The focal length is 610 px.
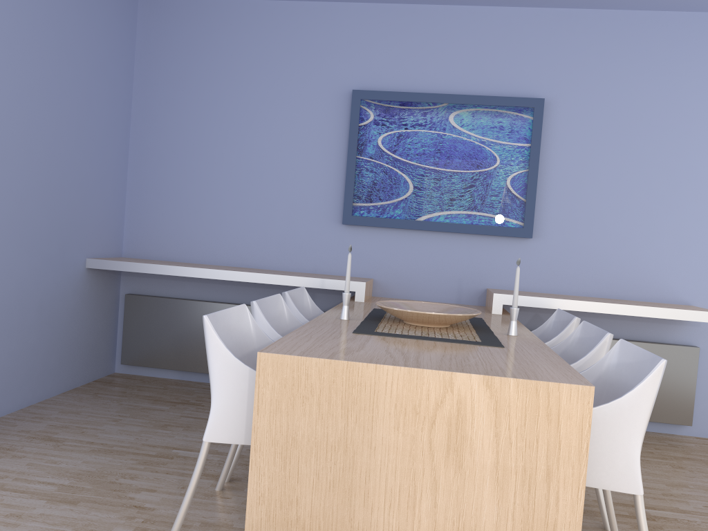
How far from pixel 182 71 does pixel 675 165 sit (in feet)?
11.1

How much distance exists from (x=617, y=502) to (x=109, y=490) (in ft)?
7.22

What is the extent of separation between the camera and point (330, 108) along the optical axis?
420cm

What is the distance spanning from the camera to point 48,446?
2913mm

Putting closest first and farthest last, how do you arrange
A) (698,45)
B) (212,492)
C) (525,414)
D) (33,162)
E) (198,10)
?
1. (525,414)
2. (212,492)
3. (33,162)
4. (698,45)
5. (198,10)

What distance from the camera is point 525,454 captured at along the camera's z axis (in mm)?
1794

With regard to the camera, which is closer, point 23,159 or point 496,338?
point 496,338

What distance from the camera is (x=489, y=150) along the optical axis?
3999 millimetres

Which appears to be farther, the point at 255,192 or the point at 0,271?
the point at 255,192

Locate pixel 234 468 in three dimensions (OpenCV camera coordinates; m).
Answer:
(-0.52, 0.88, 2.66)

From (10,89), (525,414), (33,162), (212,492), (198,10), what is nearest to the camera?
(525,414)

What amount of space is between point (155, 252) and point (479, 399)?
125 inches

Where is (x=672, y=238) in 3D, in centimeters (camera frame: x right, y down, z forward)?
(204, -17, 393)

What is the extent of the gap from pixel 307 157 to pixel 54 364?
2.07m

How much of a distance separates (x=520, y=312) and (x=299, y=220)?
162 cm

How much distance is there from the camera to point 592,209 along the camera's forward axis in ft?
13.1

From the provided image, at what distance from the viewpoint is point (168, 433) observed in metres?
3.23

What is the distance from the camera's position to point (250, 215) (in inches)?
169

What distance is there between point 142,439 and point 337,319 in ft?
3.97

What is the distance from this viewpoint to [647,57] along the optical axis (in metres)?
3.92

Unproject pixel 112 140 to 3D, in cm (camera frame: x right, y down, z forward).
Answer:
(-164, -85, 416)

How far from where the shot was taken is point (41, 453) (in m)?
2.82

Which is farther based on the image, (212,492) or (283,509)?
(212,492)
